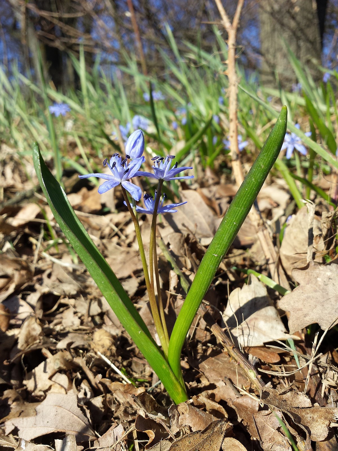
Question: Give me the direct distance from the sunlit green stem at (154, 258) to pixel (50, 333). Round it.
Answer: 5 inches

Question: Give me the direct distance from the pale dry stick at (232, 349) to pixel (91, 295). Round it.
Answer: 5 inches

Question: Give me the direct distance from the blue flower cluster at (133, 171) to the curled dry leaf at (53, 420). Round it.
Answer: 5 inches

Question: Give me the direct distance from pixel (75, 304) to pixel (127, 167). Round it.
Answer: 6 inches

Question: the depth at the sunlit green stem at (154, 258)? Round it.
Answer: 7 inches

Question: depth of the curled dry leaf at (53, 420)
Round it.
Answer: 8 inches

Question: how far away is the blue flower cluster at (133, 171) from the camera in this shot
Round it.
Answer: 6 inches

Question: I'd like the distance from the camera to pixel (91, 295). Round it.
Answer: 11 inches

